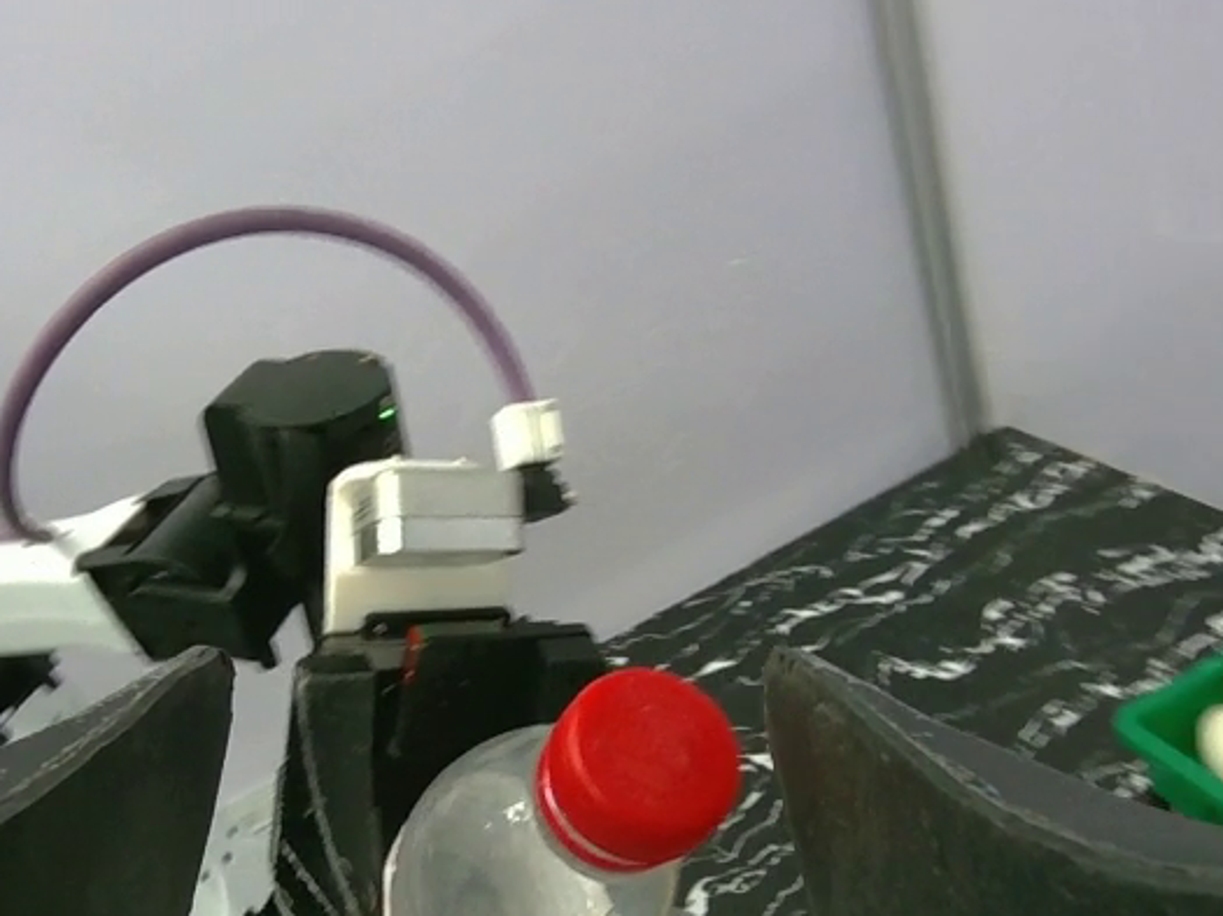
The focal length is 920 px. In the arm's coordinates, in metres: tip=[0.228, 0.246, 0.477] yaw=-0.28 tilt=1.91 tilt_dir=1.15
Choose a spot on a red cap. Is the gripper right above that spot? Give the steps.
Red cap: at (639, 761)
Spot straight below the gripper: (546, 762)
Error right in the picture ≈ 0.016 m
Error up in the picture ≈ -0.007 m
Picture right, in the arm's axes = (cos(yaw), sin(yaw)) = (cos(-0.28), sin(-0.28)) = (0.961, -0.276)
Picture up, in the arm's axes = (-sin(yaw), cos(yaw)) = (0.276, 0.961)
Move = error right × picture right + error up × picture up = 0.016 × (0.961, -0.276) + (-0.007) × (0.276, 0.961) = (0.013, -0.011) m
Goal = tip + move = (0.228, 0.246) + (0.013, -0.011) = (0.241, 0.235) m
Length of the move = √(0.013² + (-0.011)²) = 0.017 m
Lined up (within 0.02 m)? 0.017 < 0.02, so yes
